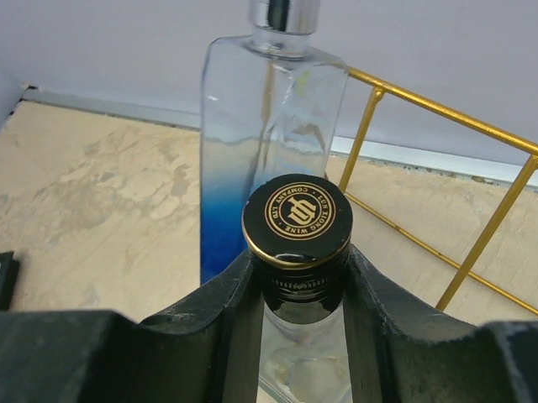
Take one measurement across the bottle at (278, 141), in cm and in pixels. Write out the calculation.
Physical size ≈ 7.5 cm
Edge pixels: (201, 140), (330, 143)
Size in the image = sqrt((330 - 201)^2 + (143 - 140)^2) = 129 px
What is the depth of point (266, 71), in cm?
17.2
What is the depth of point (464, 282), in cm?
34.0
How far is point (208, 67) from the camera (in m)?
0.189
